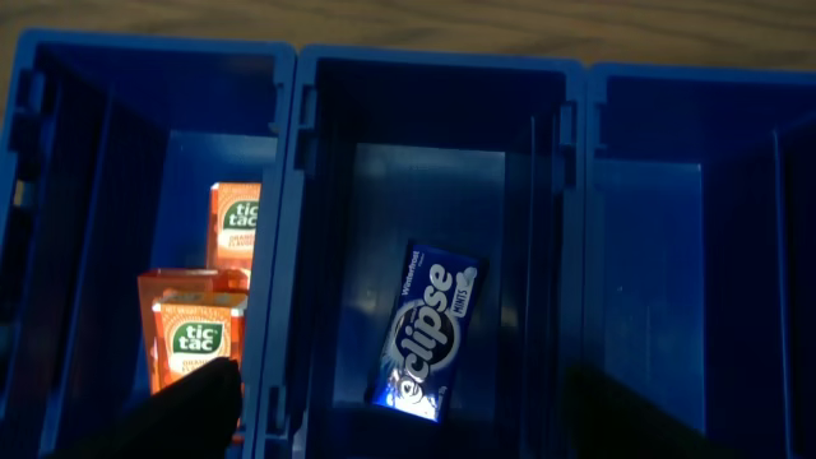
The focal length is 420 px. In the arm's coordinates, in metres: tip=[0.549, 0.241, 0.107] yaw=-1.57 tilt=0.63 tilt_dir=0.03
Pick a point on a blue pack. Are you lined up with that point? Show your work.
Blue pack: pixel (427, 324)
Spot straight below the gripper: (412, 325)
Offset right in the picture ≈ 0.007 m
Offset up in the picture ≈ 0.001 m
Picture right, in the arm's axes = (cos(yaw), sin(yaw)) = (cos(-1.57), sin(-1.57)) = (0.001, -1.000)
Picture up, in the arm's axes = (-sin(yaw), cos(yaw)) = (1.000, 0.001)
Move = offset right · picture right + offset up · picture up = 0.007 · (0.001, -1.000) + 0.001 · (1.000, 0.001) = (0.001, -0.007) m
Goal = tip + move = (0.549, 0.241) + (0.001, -0.007) = (0.550, 0.234) m
Distance to move = √(0.001² + (-0.007)²) = 0.007 m
Lined up (within 0.02 m)? 0.007 < 0.02, so yes
